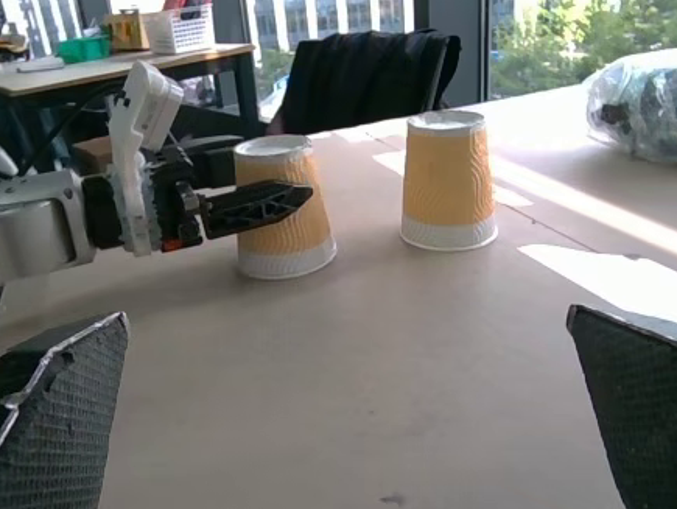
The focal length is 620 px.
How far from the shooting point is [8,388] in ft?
0.218

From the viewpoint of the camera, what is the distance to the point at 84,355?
81 millimetres

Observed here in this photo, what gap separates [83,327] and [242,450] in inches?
7.89

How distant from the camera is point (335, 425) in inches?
11.12

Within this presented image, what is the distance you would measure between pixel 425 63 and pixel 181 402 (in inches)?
34.67

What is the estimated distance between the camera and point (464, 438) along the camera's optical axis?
269 millimetres

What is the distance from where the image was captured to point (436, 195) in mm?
432

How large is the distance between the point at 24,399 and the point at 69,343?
0.044 feet

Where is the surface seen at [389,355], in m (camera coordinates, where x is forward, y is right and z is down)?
(0.331, 0.027, 0.054)

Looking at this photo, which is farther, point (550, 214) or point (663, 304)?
point (550, 214)

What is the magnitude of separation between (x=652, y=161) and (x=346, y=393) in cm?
41.7

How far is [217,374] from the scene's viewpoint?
1.063 ft

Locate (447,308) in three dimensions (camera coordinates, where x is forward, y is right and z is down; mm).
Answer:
(373, 64, 33)

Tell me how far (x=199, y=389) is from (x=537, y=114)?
1.995 feet

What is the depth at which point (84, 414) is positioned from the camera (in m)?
0.080

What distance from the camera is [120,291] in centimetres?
41.8

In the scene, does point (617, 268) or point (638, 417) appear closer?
point (638, 417)

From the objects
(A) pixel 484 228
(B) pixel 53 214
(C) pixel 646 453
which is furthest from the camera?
(A) pixel 484 228

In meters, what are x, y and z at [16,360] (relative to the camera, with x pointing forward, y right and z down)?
(0.072, -0.039, 0.013)

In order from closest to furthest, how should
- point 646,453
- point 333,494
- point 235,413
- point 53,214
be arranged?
point 646,453
point 333,494
point 235,413
point 53,214

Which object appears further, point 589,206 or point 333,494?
point 589,206

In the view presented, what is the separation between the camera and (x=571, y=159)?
2.012 ft

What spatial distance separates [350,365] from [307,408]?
0.040m
